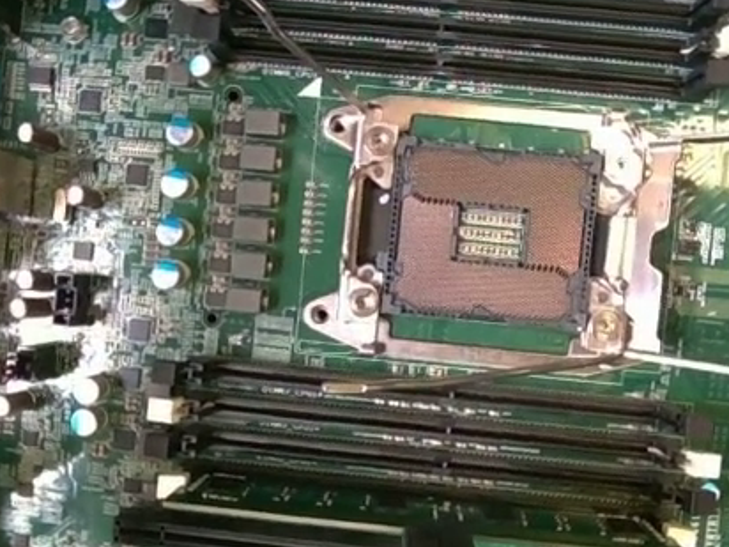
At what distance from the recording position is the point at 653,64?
20.0cm

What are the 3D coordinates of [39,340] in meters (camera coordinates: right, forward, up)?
(-0.099, 0.214, -0.021)

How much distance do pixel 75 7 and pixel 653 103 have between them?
0.175 meters

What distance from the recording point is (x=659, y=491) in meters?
0.192

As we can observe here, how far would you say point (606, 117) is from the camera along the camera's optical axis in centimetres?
20.0

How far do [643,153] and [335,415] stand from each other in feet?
0.383

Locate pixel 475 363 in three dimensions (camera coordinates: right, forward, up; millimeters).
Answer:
(32, 202, -26)

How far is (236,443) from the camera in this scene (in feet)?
0.669

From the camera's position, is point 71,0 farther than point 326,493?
Yes

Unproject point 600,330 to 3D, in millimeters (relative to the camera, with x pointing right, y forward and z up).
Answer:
(68, 198, -16)

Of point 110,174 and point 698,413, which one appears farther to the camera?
point 110,174

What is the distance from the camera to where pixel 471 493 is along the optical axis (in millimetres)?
201

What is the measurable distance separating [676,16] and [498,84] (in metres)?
0.054

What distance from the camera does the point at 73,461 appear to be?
21.2 cm

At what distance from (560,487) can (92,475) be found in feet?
0.458

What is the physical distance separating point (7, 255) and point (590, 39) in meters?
0.185

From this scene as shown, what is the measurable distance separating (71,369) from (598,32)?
186mm

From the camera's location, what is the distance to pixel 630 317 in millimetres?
194

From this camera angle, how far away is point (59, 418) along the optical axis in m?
0.213

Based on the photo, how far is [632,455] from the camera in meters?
0.196
